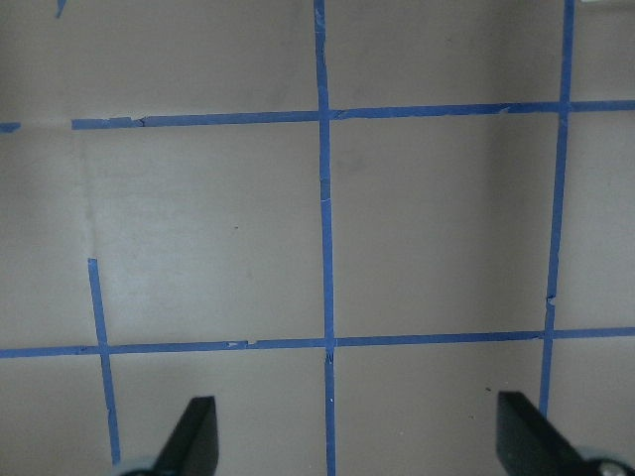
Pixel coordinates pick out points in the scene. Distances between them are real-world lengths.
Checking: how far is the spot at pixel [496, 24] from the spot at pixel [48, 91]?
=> 0.438m.
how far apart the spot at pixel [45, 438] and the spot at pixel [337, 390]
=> 0.337m.
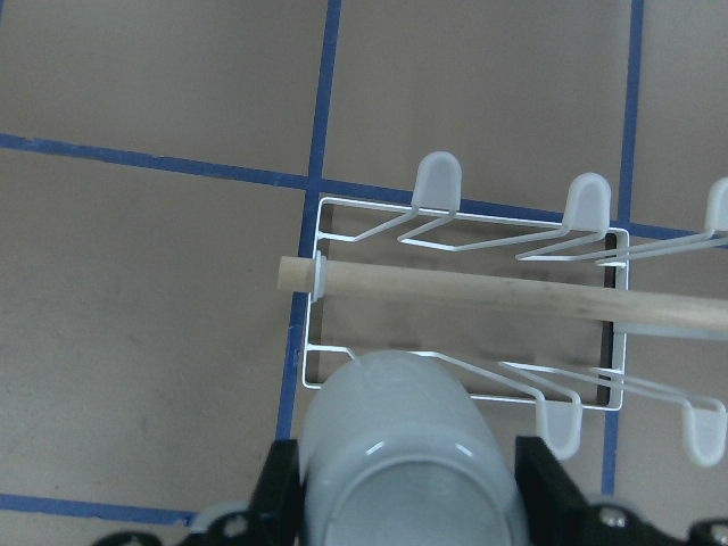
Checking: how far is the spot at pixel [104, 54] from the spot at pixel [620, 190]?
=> 0.389m.
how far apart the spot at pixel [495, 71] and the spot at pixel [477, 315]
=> 0.184m.
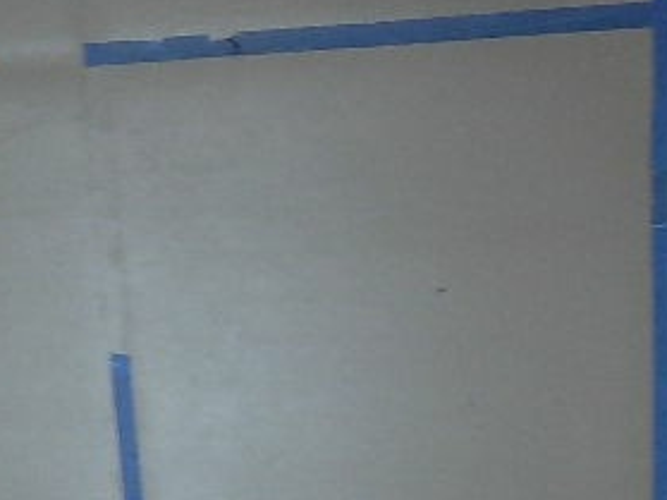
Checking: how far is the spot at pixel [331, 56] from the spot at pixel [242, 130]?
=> 0.051m.
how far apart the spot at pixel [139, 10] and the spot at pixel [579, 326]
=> 0.238m.
